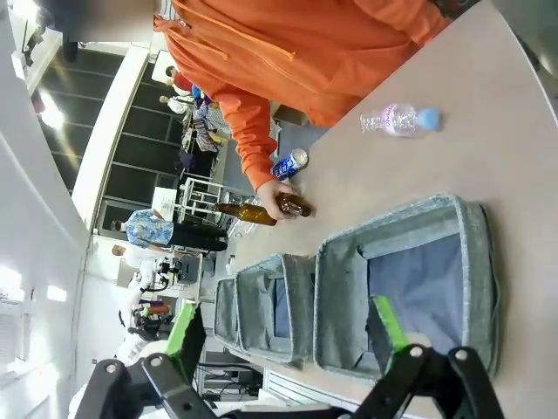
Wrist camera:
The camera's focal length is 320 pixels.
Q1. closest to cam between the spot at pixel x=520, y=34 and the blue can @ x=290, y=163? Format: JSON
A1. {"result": "spot at pixel x=520, y=34"}

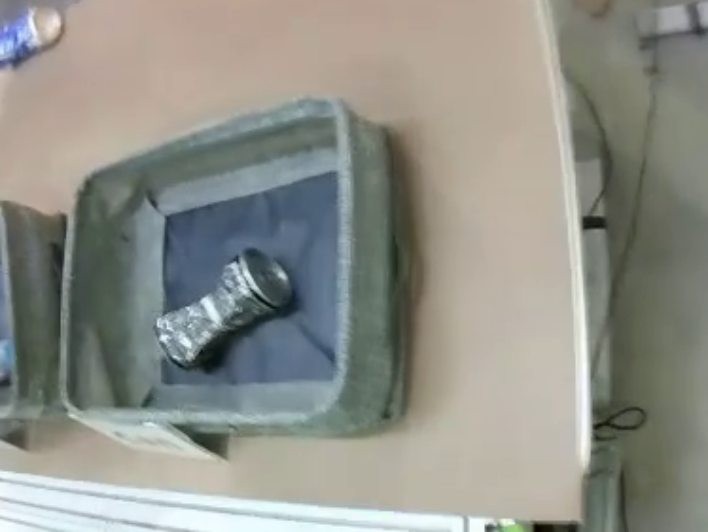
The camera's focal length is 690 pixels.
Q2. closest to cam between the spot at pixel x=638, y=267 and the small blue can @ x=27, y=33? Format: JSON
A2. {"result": "small blue can @ x=27, y=33"}

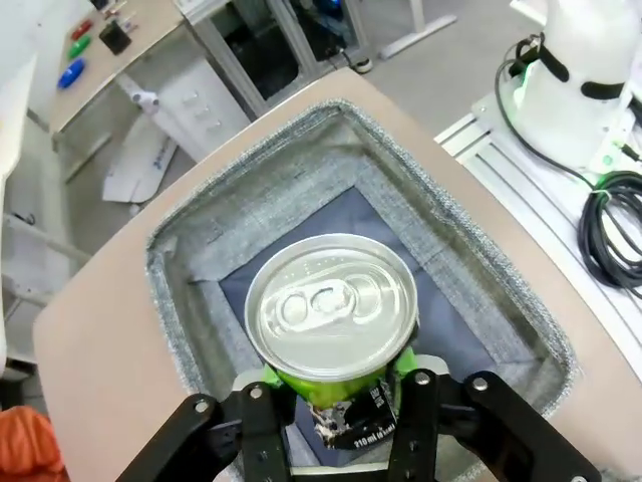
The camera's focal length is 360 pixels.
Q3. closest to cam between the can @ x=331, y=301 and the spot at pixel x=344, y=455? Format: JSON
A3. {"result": "can @ x=331, y=301"}

